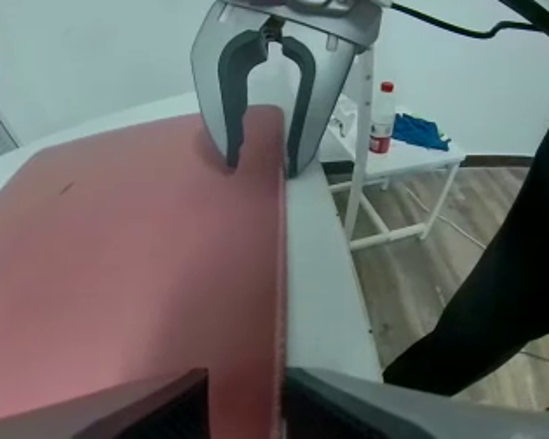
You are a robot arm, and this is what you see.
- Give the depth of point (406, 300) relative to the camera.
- Approximately 903 millimeters.
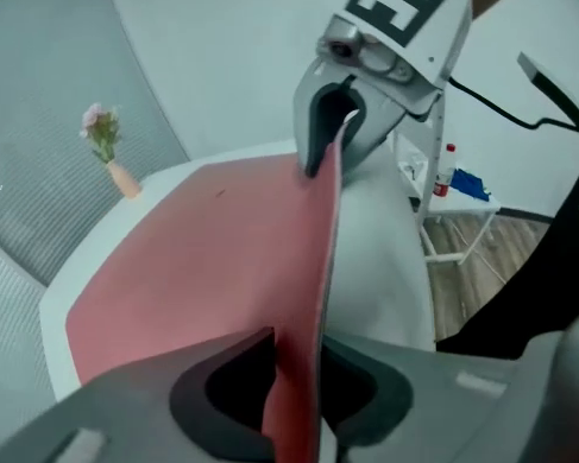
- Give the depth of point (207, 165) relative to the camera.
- Approximately 391 millimeters.
